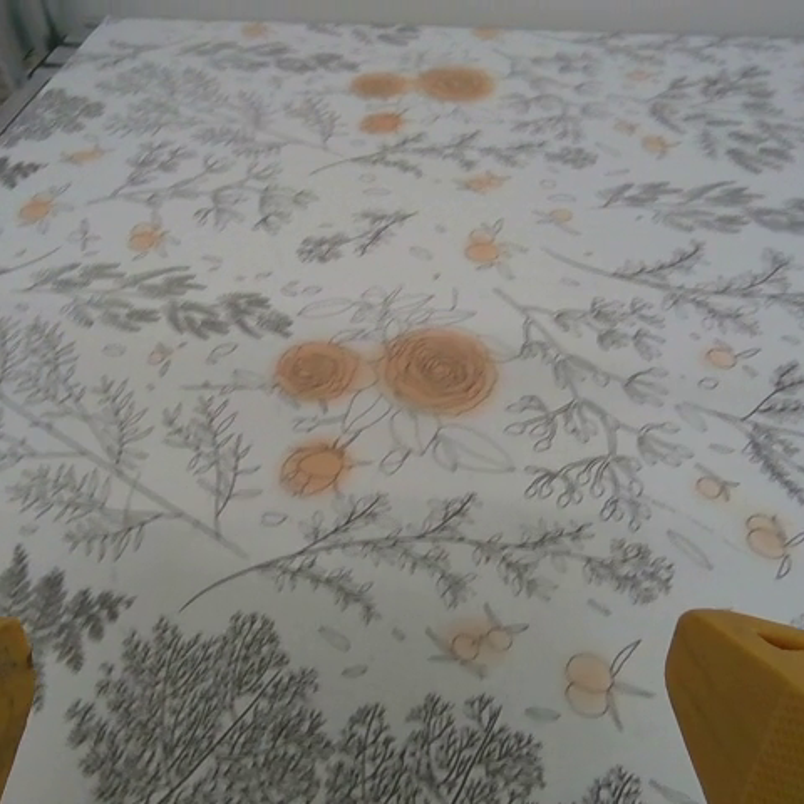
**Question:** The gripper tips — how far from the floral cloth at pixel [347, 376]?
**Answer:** About 5.5 in from the floral cloth at pixel [347, 376].

